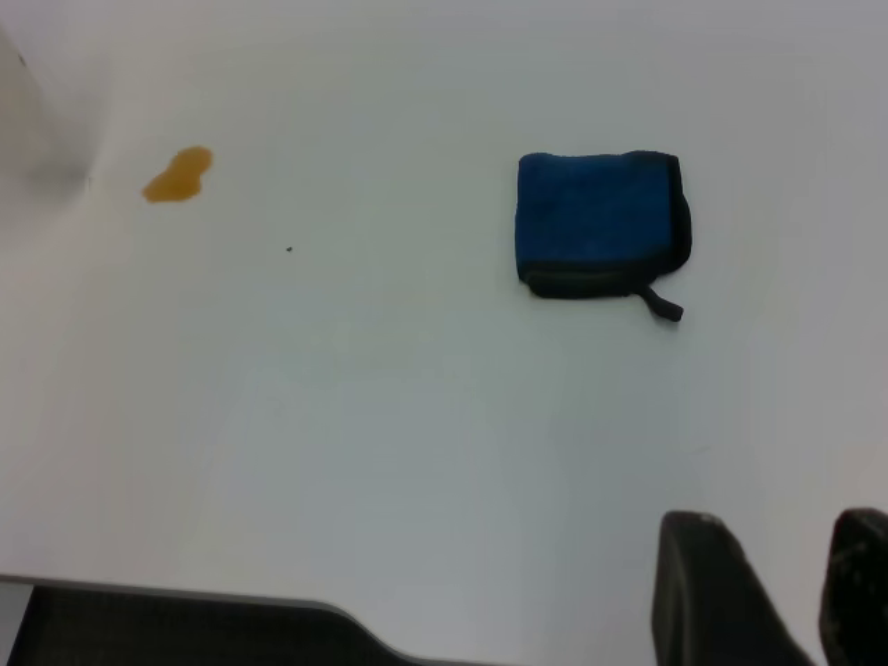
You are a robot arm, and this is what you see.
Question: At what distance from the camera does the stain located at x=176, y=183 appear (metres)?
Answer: About 0.633m

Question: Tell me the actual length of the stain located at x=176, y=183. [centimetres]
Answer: About 5.5cm

